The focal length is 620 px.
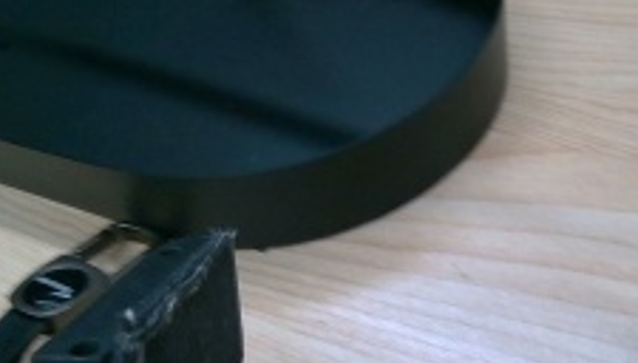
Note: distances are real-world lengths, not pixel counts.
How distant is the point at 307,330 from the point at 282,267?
0.02 metres

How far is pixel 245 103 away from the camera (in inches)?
9.17

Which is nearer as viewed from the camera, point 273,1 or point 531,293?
point 531,293

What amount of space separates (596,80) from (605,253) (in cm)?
7.2

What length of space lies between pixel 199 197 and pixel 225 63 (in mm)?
97

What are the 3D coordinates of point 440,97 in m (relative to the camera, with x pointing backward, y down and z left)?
(-0.164, -0.022, -0.033)

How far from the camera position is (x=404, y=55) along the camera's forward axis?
230 mm

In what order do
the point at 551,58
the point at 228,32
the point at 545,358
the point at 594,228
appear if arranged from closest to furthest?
the point at 545,358
the point at 594,228
the point at 551,58
the point at 228,32

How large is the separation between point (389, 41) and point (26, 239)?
142 mm

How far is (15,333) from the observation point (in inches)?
6.33

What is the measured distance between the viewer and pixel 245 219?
17.4 centimetres

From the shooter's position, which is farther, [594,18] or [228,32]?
[228,32]

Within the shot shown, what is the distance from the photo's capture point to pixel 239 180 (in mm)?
163

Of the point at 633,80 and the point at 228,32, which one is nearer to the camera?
the point at 633,80

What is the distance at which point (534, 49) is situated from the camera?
0.708 feet

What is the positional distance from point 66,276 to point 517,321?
0.12 metres

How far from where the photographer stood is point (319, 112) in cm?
21.9

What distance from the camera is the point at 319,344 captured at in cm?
15.5

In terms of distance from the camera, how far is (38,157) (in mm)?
198

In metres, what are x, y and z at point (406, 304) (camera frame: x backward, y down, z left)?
(-0.156, 0.032, -0.023)

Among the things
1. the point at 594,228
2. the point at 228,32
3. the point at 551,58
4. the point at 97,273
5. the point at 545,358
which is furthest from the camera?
the point at 228,32

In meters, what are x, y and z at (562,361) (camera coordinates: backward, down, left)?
(-0.133, 0.042, -0.056)

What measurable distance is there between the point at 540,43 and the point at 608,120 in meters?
0.05
